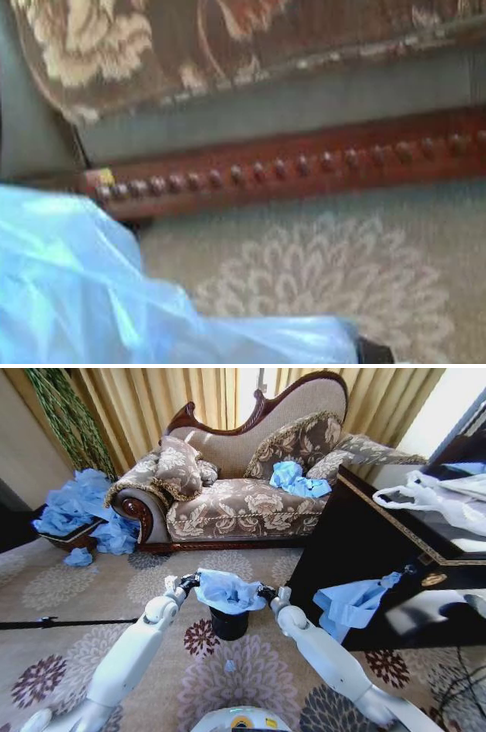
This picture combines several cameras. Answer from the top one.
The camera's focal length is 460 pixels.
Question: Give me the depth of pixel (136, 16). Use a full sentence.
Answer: Pixel (136, 16) is at a depth of 64.8 cm.

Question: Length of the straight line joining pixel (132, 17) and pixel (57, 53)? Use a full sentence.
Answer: The 3D distance between pixel (132, 17) and pixel (57, 53) comes to 13.3 cm.

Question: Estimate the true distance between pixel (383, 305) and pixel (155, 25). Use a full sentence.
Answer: A string stretched from pixel (383, 305) to pixel (155, 25) would measure 42.9 cm.

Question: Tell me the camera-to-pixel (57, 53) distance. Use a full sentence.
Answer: Pixel (57, 53) sits 71.3 cm from the camera.

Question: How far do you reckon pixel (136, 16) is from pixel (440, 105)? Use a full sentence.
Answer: The segment joining pixel (136, 16) and pixel (440, 105) has a length of 42.6 cm.

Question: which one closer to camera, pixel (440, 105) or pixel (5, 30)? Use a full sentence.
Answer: Of pixel (440, 105) and pixel (5, 30), the one in front from the camera's view is pixel (440, 105).

